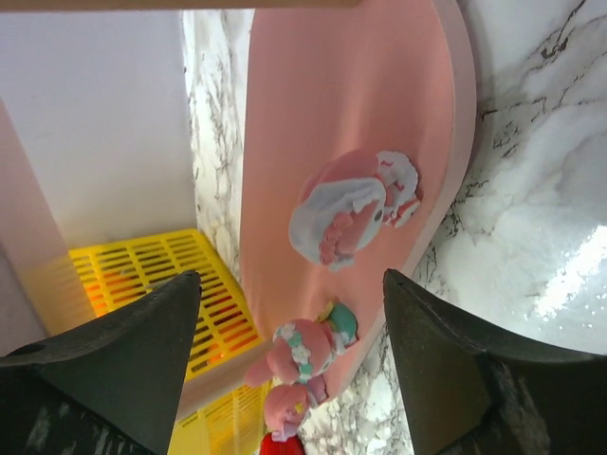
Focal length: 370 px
Do you know how wide the small pink toy near (363,190) is (inches)? Leave out the unit.
1.5
How long is the small pink toy near (363,190) please (inches)? Leave out the unit.
2.6
What distance separates the yellow basket near (119,272) from the camera (inches)? Leave out the unit.
20.0
Depth reading at the small pink toy near (363,190) (inches)? Leave out the unit.
5.7
